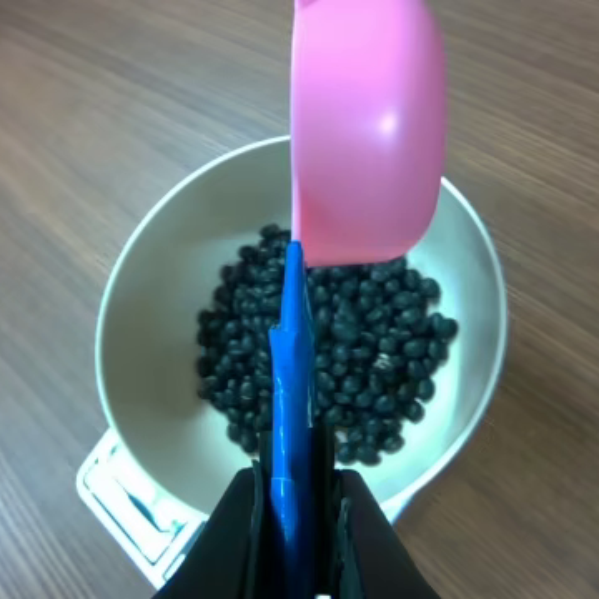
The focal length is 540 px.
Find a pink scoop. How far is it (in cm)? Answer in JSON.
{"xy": [368, 123], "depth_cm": 11.8}
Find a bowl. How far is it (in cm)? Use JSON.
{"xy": [210, 215], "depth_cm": 26.7}
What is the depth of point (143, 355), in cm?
25.2
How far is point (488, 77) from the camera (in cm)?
35.4
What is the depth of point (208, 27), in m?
0.443
